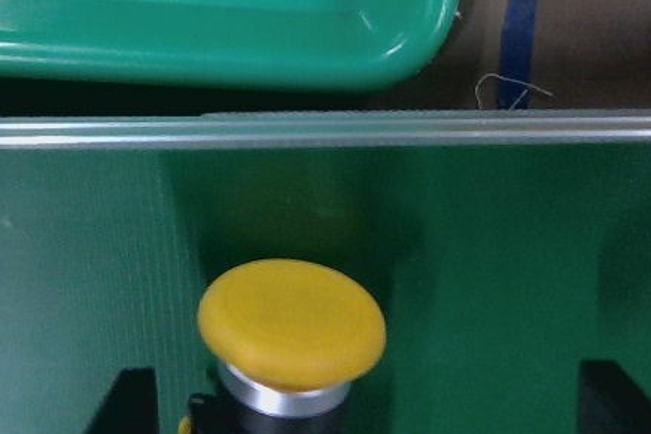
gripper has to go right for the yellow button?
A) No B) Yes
A
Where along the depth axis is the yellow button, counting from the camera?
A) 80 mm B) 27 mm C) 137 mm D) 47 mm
C
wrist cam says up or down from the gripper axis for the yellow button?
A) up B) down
A
